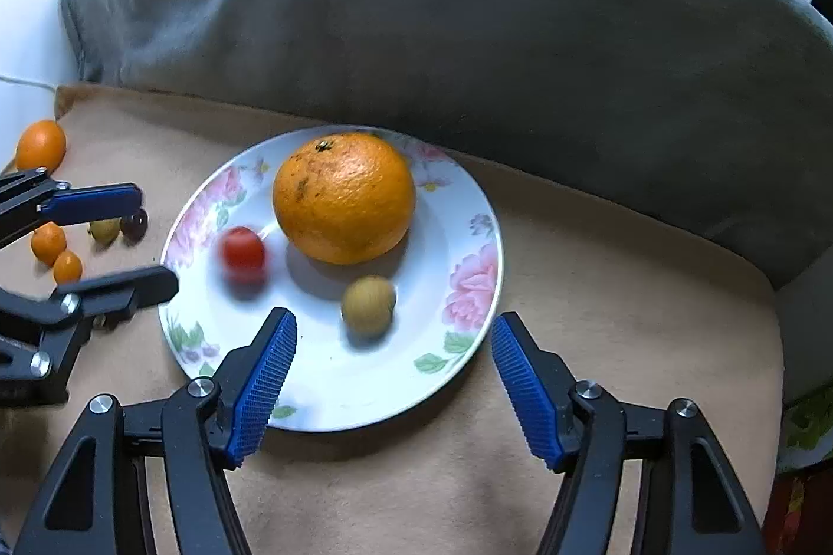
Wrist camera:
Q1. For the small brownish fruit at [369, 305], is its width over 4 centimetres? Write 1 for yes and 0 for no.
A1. 0

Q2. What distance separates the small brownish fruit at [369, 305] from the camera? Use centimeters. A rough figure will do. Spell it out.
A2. sixteen centimetres

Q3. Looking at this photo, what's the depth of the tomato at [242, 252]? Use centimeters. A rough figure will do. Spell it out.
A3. seventeen centimetres

